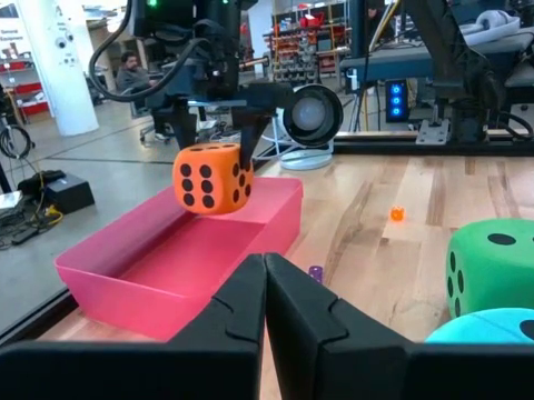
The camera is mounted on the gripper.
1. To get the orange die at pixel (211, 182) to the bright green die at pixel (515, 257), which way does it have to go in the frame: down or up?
Down
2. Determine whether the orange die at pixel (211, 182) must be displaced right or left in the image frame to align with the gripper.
Right
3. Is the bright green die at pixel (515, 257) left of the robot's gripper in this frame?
No
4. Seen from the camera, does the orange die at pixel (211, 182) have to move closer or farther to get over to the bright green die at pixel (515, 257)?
Closer
